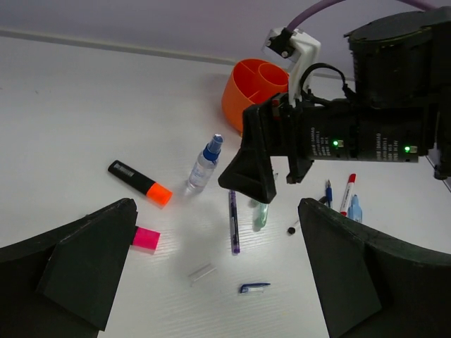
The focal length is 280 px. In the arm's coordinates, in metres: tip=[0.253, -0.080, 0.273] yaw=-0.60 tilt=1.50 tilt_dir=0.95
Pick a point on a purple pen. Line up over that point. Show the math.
Purple pen: at (235, 220)
Spot straight below the gripper: (158, 296)
Gap right in the image ≈ 0.107 m
Gap up in the image ≈ 0.120 m
Image right, in the arm's axes = (cos(yaw), sin(yaw)) = (cos(-0.60), sin(-0.60)) = (0.825, -0.565)
Image up, in the arm's axes = (-sin(yaw), cos(yaw)) = (0.565, 0.825)
Move = gap right * image right + gap up * image up = 0.107 * (0.825, -0.565) + 0.120 * (0.565, 0.825) = (0.156, 0.039) m
New position = tip + move = (0.253, -0.080) + (0.156, 0.039) = (0.409, -0.041) m
Length of the move = sqrt(0.156^2 + 0.039^2) = 0.161 m
Already lined up (within 0.02 m)? 0.161 >= 0.02, so no
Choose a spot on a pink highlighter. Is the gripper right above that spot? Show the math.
Pink highlighter: at (146, 239)
Spot straight below the gripper: (158, 296)
Gap right in the image ≈ -0.028 m
Gap up in the image ≈ 0.069 m
Image right, in the arm's axes = (cos(yaw), sin(yaw)) = (cos(-0.60), sin(-0.60)) = (0.825, -0.565)
Image up, in the arm's axes = (-sin(yaw), cos(yaw)) = (0.565, 0.825)
Move = gap right * image right + gap up * image up = -0.028 * (0.825, -0.565) + 0.069 * (0.565, 0.825) = (0.016, 0.073) m
New position = tip + move = (0.253, -0.080) + (0.016, 0.073) = (0.269, -0.007) m
Length of the move = sqrt(0.016^2 + 0.073^2) = 0.075 m
Lined up (within 0.02 m)? 0.075 >= 0.02, so no
